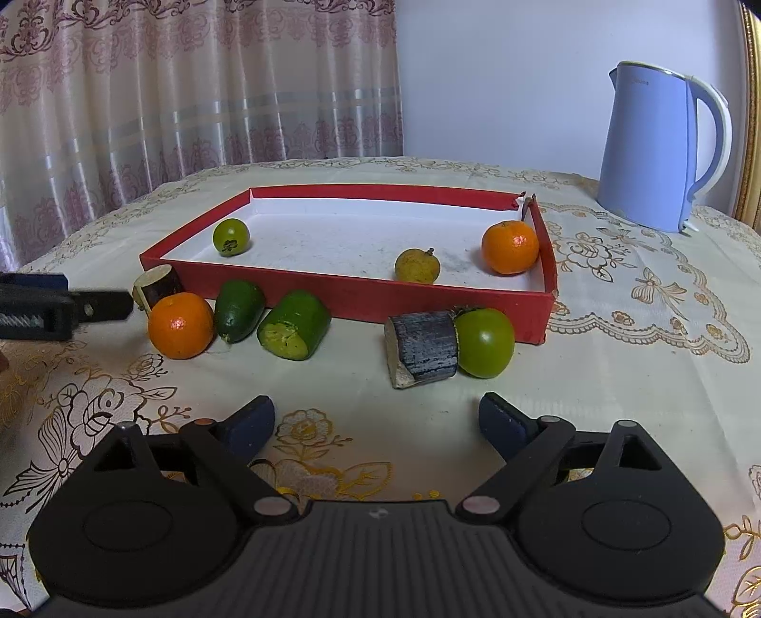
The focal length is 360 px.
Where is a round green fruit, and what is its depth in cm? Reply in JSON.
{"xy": [484, 331], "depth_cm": 16.5}
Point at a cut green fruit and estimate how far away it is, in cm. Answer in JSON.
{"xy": [291, 331], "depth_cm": 18.5}
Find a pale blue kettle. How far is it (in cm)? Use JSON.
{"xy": [648, 183], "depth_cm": 34.8}
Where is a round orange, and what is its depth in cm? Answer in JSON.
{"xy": [180, 323], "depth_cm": 18.9}
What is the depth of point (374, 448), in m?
0.15
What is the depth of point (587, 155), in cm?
88.5
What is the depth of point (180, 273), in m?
0.25
